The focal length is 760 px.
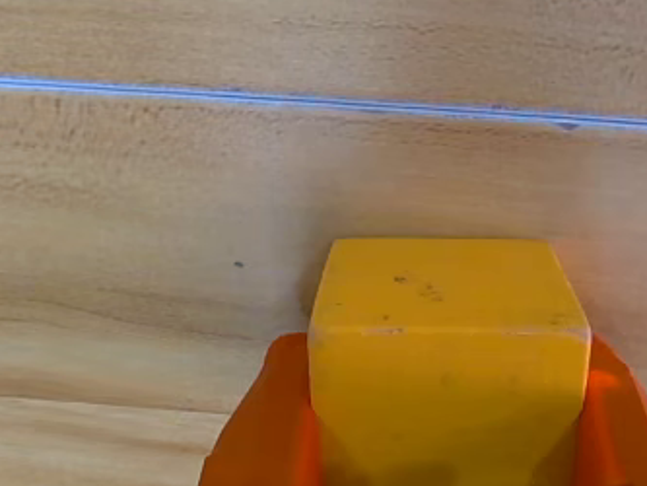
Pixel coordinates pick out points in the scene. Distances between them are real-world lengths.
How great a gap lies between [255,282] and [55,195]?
0.040 meters

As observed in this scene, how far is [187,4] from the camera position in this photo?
0.437 feet

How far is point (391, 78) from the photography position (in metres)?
0.132

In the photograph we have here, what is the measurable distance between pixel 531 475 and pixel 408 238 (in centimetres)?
4.9

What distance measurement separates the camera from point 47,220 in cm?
15.1

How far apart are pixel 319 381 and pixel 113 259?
0.187ft

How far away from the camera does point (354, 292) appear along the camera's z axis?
0.121 m

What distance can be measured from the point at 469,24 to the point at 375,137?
0.96 inches

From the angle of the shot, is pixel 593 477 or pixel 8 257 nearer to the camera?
pixel 593 477

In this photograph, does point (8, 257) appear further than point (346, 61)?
Yes

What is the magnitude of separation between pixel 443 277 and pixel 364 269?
0.013 m

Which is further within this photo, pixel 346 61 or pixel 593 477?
pixel 346 61

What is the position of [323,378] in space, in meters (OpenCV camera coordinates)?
(0.000, 0.020, 0.115)

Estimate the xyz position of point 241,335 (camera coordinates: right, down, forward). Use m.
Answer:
(-0.016, 0.019, 0.155)

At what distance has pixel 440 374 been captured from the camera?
112mm

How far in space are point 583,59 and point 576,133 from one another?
0.041 feet

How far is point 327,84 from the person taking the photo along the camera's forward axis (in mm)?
134

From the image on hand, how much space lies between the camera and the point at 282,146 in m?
0.139

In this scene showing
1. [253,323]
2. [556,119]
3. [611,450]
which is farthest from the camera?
[253,323]

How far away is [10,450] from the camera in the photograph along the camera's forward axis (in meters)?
0.173

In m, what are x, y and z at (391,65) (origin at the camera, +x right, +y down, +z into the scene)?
(0.012, -0.030, 0.131)

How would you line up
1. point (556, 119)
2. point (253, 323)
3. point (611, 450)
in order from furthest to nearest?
point (253, 323) → point (556, 119) → point (611, 450)

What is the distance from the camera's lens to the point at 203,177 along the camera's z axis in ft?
0.471
